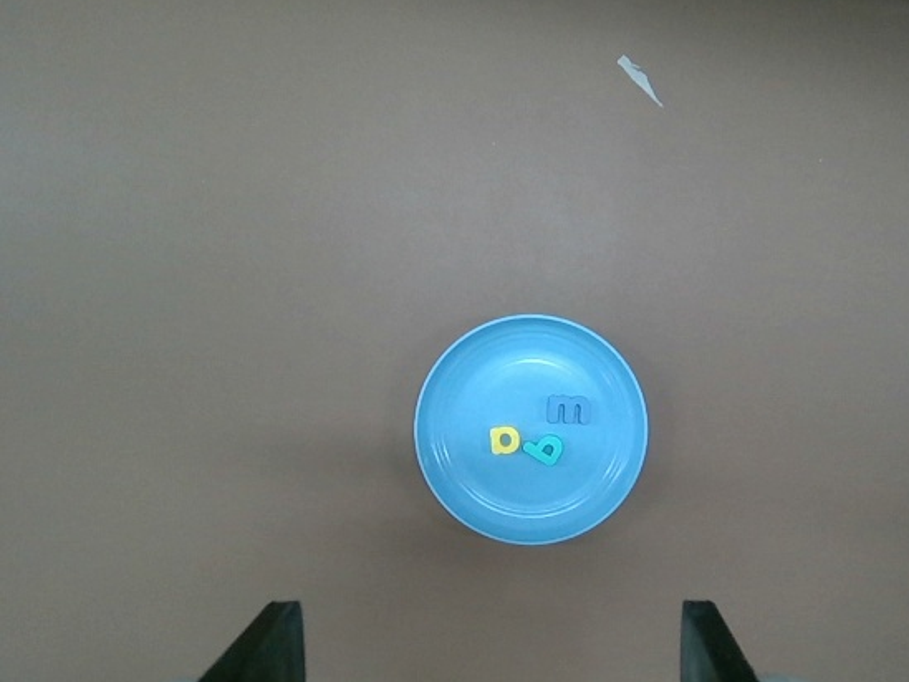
The true width of the blue plate is 197 millimeters.
